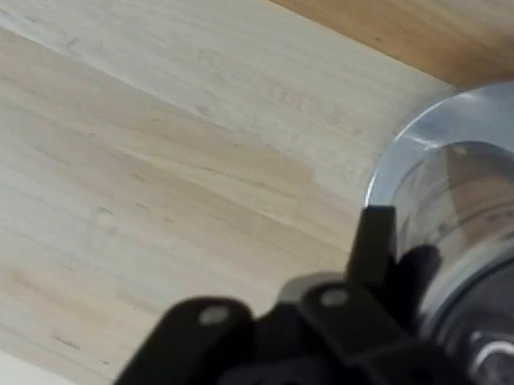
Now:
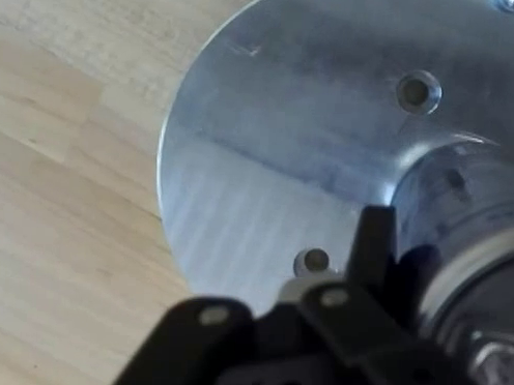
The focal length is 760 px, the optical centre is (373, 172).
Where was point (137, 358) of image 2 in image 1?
on the gripper
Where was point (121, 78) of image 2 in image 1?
[326, 163]
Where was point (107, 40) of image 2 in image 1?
[314, 138]
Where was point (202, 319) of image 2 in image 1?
on the gripper
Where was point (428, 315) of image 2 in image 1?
on the gripper
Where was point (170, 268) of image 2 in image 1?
hidden
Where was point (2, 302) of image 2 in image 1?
hidden
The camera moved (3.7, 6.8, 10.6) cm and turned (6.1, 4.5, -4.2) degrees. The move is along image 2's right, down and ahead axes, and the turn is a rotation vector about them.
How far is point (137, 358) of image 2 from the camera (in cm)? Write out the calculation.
Match in image 1: it moves with the camera, so can't triangulate
Estimated depth ≈ 10.8 cm
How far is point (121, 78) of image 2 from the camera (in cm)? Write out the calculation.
Match in image 1: (326, 163)
Lens distortion: small
Corrected for the turn = (326, 163) rotated by (-6.1, -4.5, 4.2) degrees = (263, 239)
Parallax in y = 239 − 78 = 161 px
Pixels from centre = 239 − 172 = 67 px
Depth = (focal length × move down − pixels from centre × move ahead) ÷ parallax = (760 × 6.8 − 67 × 10.6) ÷ 161 = (5168 − 710.2) ÷ 161 = 4457.8 ÷ 161 = 27.7 cm
